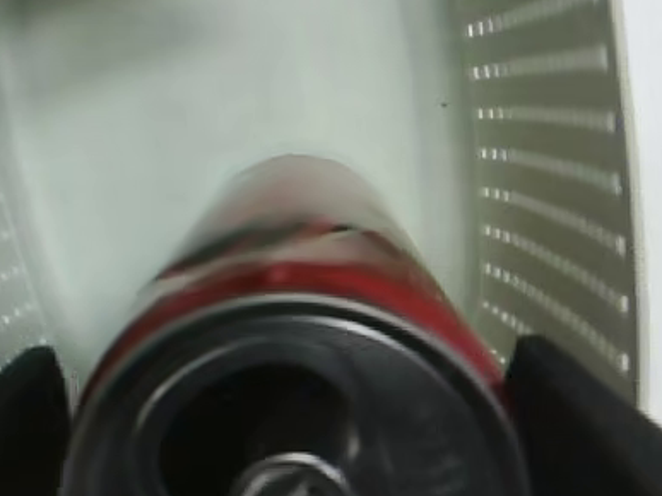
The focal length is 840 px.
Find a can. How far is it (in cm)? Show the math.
Location: (295, 495)
Edges: (79, 418), (507, 418)
Size in the image = 507 - 79 = 428 px
True size ~ 4.9 cm
Distance = focal length * true size / size in the image = 840 * 4.9 / 428 = 9.6 cm
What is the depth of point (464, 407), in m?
0.095
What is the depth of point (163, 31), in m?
0.289
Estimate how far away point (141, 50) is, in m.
0.289
